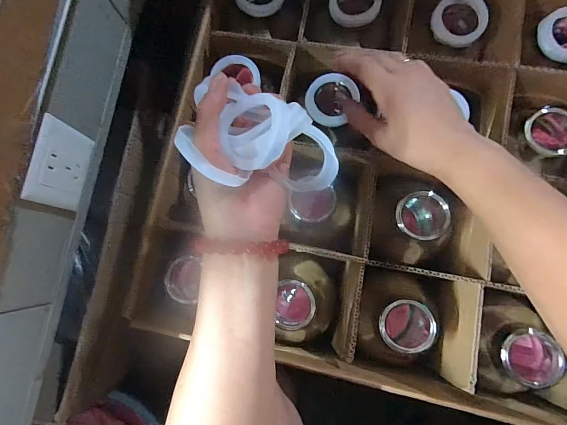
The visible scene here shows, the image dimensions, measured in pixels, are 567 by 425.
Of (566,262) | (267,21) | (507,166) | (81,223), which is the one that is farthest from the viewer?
(267,21)

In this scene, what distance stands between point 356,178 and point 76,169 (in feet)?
1.05

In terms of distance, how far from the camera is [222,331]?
0.25 meters

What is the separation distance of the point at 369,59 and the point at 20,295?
404mm

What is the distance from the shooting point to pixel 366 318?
42.0 centimetres

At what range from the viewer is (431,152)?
321mm

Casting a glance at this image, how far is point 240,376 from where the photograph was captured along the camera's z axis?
255 mm

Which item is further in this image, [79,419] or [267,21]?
[79,419]

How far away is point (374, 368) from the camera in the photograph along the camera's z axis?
15.83 inches

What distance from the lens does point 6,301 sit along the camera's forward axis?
305 millimetres

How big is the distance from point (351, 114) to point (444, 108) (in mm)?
79

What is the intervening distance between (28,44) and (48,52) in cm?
2.8

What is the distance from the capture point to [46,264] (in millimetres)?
352

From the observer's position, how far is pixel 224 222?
0.25 meters

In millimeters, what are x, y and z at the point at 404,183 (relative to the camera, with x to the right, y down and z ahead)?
(136, -33, 426)

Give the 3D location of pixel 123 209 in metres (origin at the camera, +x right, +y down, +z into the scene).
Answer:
(-0.238, -0.005, 0.502)

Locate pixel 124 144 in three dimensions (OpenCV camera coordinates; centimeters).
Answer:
(-22.9, -9.7, 48.3)

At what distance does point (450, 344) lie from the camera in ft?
1.32

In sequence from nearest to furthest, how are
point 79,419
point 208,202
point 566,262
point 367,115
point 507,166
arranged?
point 208,202 < point 566,262 < point 507,166 < point 367,115 < point 79,419

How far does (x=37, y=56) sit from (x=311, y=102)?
0.26 meters

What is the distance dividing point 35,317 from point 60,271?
53 mm

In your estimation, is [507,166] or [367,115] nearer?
[507,166]

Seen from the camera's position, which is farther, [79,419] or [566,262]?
[79,419]
